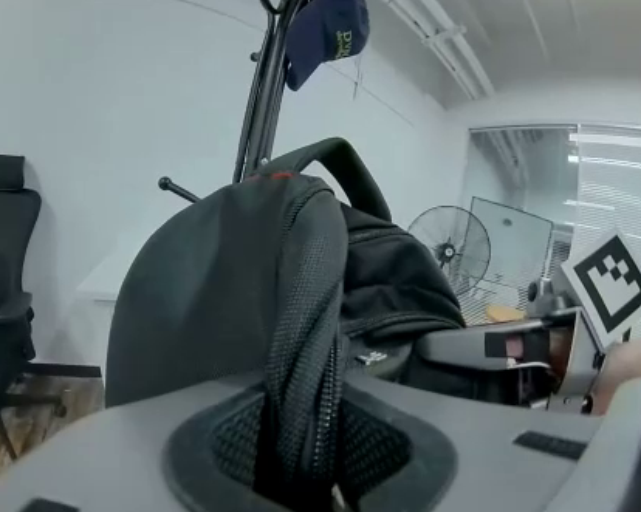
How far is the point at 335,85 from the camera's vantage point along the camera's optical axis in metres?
1.39

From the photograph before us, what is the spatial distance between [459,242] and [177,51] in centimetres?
235.5

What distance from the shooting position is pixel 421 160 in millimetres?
2067

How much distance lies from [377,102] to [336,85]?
400mm

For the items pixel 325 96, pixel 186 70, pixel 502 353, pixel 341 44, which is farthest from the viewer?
pixel 325 96

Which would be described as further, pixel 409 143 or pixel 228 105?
pixel 409 143

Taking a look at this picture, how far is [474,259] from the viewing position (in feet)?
5.95

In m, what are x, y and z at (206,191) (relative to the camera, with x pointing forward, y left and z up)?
(1.081, 0.575, 0.335)

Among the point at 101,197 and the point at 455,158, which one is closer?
the point at 101,197

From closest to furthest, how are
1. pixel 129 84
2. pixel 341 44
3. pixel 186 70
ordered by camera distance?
pixel 341 44 → pixel 129 84 → pixel 186 70

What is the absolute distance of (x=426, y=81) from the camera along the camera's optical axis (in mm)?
1945

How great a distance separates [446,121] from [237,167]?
2745 mm

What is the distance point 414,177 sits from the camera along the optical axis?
2.04 meters

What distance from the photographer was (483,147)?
1977mm

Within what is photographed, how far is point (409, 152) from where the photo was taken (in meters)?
1.94

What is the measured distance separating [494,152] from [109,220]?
2985 millimetres

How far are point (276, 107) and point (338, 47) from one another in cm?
15.2

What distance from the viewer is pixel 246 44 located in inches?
39.43

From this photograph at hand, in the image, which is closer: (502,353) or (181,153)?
(502,353)

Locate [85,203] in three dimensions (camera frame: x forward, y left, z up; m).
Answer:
(0.742, 1.048, 0.240)

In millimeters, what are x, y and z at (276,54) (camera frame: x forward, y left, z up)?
(284, 60, 306)

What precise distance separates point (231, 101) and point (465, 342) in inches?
54.21

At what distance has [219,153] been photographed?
1077mm
